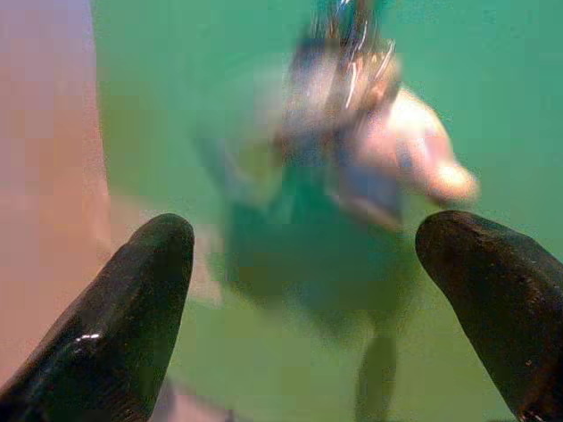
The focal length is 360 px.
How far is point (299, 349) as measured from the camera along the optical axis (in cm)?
16.0

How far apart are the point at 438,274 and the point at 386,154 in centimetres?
3.5

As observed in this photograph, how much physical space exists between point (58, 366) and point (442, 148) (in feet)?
0.326

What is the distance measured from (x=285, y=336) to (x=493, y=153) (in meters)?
0.110

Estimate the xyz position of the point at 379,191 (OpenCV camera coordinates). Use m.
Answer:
(0.028, -0.006, 0.105)

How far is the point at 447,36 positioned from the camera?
3.77 inches

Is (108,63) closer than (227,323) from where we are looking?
Yes

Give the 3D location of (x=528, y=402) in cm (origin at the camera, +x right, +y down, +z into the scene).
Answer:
(4.4, 3.4, 6.5)

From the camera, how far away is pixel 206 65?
119mm

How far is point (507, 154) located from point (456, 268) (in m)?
0.041

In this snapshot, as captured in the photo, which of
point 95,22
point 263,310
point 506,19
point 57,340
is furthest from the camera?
point 263,310

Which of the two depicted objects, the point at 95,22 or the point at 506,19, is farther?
the point at 95,22

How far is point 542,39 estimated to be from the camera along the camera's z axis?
0.301 ft

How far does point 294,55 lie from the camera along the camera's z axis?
10.4 centimetres

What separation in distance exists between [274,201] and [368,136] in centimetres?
4.3

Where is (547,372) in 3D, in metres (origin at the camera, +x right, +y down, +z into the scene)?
(0.044, 0.027, 0.061)

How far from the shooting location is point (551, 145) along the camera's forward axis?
0.098 meters

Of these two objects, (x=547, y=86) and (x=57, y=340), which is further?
(x=547, y=86)

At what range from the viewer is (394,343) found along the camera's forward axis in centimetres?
13.3

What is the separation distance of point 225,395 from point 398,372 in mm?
99

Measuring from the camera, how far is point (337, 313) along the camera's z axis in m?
0.142

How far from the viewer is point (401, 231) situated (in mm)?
107

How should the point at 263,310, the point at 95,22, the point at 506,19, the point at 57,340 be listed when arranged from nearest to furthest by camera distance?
the point at 57,340 → the point at 506,19 → the point at 95,22 → the point at 263,310
